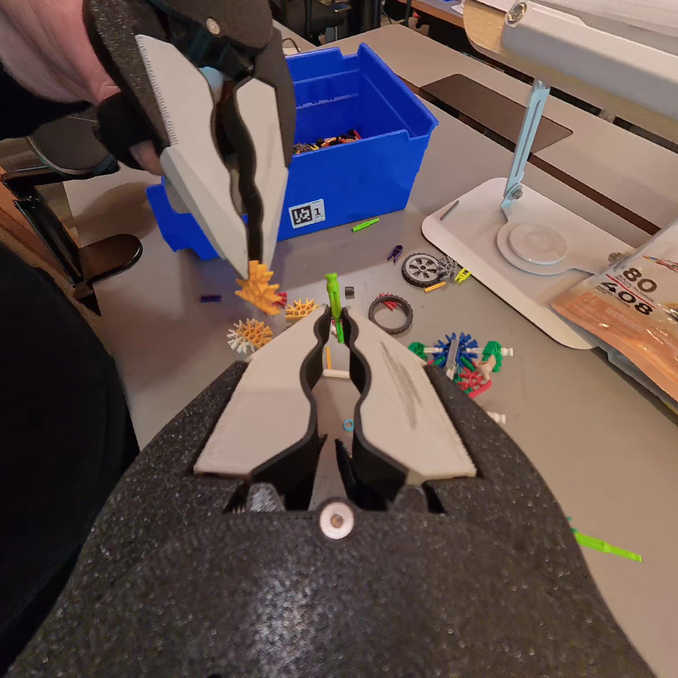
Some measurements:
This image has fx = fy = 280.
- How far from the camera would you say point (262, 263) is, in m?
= 0.153
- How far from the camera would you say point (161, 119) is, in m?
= 0.119
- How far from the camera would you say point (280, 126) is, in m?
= 0.159
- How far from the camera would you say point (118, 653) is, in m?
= 0.038
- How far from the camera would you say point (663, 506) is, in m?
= 0.211
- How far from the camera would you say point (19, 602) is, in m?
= 0.155
